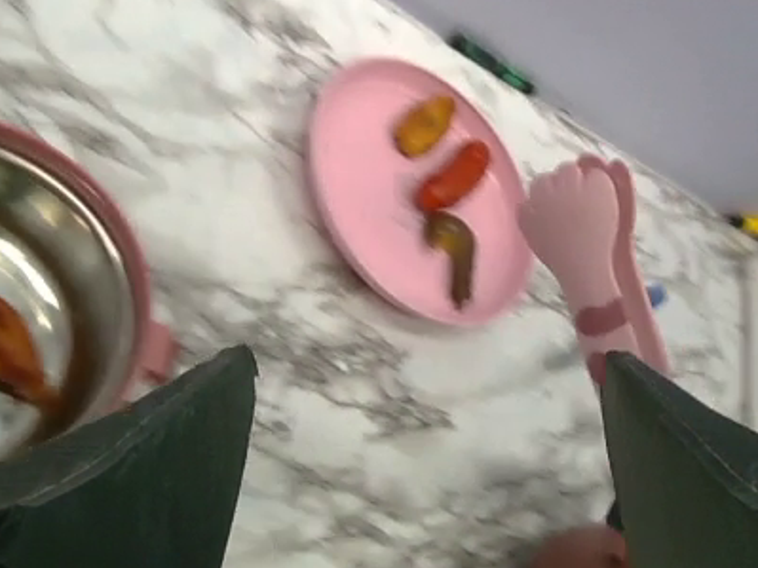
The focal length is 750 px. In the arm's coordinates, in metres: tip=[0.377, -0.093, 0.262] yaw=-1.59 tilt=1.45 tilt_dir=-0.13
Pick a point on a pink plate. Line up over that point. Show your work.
Pink plate: at (363, 177)
Spot straight below the gripper: (47, 543)
Error right in the image ≈ 0.132 m
Error up in the image ≈ 0.251 m
Image right, in the arm's axes = (cos(yaw), sin(yaw)) = (cos(-1.59), sin(-1.59)) = (-0.019, -1.000)
Image up, in the arm's axes = (-sin(yaw), cos(yaw)) = (1.000, -0.019)
Move = error right · image right + error up · image up = 0.132 · (-0.019, -1.000) + 0.251 · (1.000, -0.019) = (0.248, -0.137) m
New position = tip + move = (0.377, -0.093) + (0.248, -0.137) = (0.625, -0.230) m
Distance to move = √(0.248² + (-0.137)²) = 0.283 m
Lined up to begin with (within 0.02 m)? 0.283 ≥ 0.02, so no
